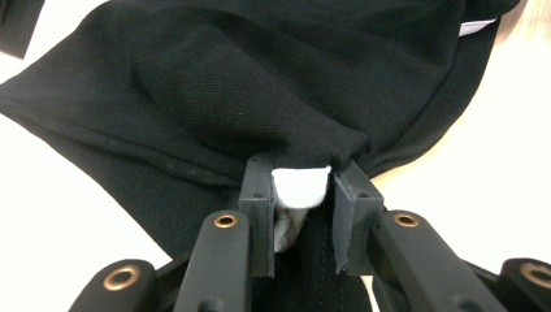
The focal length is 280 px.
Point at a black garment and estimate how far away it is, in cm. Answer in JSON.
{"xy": [189, 85], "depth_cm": 10.8}
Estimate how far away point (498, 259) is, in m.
0.107
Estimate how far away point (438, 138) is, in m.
0.124
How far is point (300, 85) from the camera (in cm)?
15.8
